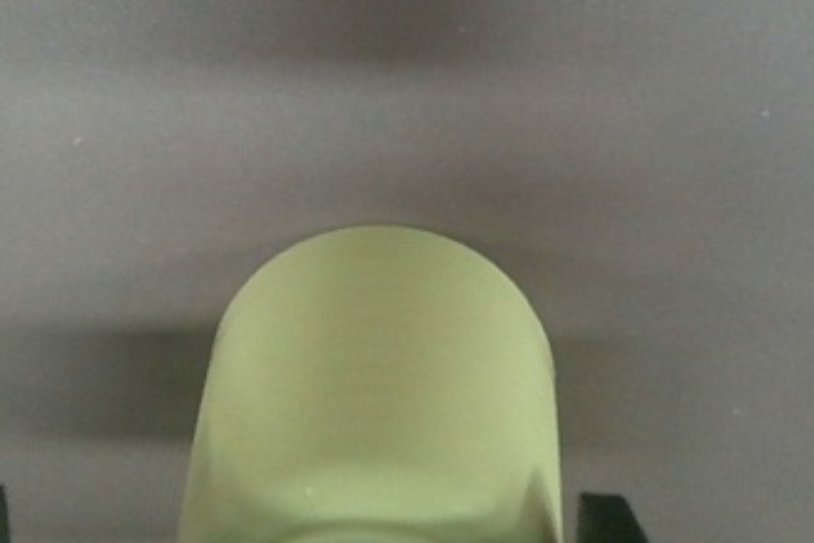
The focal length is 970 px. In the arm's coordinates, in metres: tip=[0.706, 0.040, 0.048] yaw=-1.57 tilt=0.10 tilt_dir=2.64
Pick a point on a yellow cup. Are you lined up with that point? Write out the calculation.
Yellow cup: at (374, 524)
Going straight down, the gripper lands at: (301, 516)
Offset right in the picture ≈ 0.013 m
Offset up in the picture ≈ 0.020 m
Picture right, in the arm's axes = (cos(yaw), sin(yaw)) = (cos(-1.57), sin(-1.57)) = (0.001, -1.000)
Picture up, in the arm's axes = (-sin(yaw), cos(yaw)) = (1.000, 0.001)
Move = offset right × picture right + offset up × picture up = 0.013 × (0.001, -1.000) + 0.020 × (1.000, 0.001) = (0.020, -0.013) m
New position = tip + move = (0.706, 0.040) + (0.020, -0.013) = (0.726, 0.027) m
Distance to move = √(0.020² + (-0.013)²) = 0.024 m
Lined up (within 0.02 m)? 0.024 ≥ 0.02, so no
